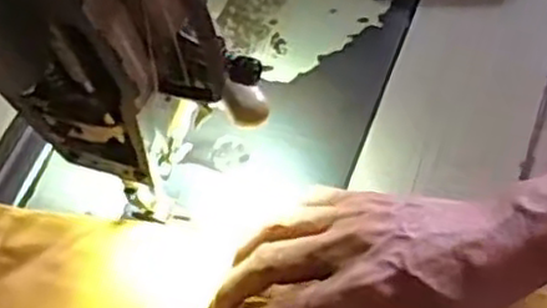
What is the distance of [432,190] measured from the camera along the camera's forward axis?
444 mm

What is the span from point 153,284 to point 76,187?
0.078m

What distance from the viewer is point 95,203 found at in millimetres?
473

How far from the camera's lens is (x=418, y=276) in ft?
1.201

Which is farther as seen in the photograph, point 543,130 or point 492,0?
point 492,0

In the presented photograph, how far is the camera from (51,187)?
48.1cm

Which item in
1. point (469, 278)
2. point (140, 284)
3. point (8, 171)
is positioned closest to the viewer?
point (469, 278)

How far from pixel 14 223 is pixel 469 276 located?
0.258 meters

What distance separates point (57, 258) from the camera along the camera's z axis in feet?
1.504

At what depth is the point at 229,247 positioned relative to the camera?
44.2cm

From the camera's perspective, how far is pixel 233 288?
0.403 m

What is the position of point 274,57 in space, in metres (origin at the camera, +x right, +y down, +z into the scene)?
(0.001, -0.061, 0.509)

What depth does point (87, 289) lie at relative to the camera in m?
0.446

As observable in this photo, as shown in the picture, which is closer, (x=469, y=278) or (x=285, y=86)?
(x=469, y=278)

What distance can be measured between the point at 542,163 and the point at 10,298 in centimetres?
30.0

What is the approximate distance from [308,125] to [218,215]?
7.6 centimetres

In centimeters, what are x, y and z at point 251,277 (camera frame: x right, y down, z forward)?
(-1.0, 6.0, 39.6)

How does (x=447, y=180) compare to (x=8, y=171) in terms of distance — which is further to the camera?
(x=8, y=171)

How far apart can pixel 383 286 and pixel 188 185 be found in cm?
14.8

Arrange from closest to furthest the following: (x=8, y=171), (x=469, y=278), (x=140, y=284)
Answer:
(x=469, y=278)
(x=140, y=284)
(x=8, y=171)

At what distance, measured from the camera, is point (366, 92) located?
1.604ft

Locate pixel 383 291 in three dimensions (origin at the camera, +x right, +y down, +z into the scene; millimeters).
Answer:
(50, 62, 365)

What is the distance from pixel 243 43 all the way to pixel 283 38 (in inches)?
1.01
